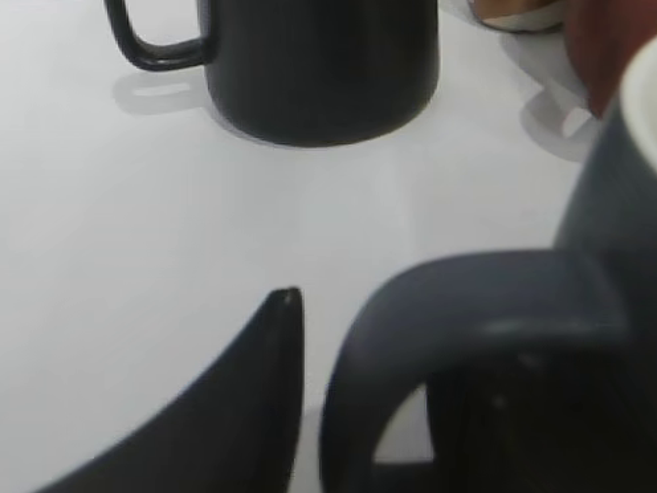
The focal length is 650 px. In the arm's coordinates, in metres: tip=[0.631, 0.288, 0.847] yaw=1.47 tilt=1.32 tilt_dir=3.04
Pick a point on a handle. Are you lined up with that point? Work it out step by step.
Handle: pixel (468, 301)
Spot straight below the gripper: (364, 429)
Offset right in the image ≈ 0.013 m
Offset up in the image ≈ -0.021 m, after correcting for the viewing angle (in raw pixels, the point is above the landing spot)
Image right, in the arm's axes = (cos(yaw), sin(yaw)) = (cos(1.47), sin(1.47)) = (0.101, 0.995)
Image up, in the arm's axes = (-sin(yaw), cos(yaw)) = (-0.995, 0.101)
Move = offset right · image right + offset up · image up = 0.013 · (0.101, 0.995) + (-0.021) · (-0.995, 0.101) = (0.022, 0.011) m
New position = tip + move = (0.631, 0.288) + (0.022, 0.011) = (0.653, 0.299) m
Length of the move = √(0.022² + 0.011²) = 0.025 m
Lined up (within 0.02 m)? 0.025 ≥ 0.02, so no
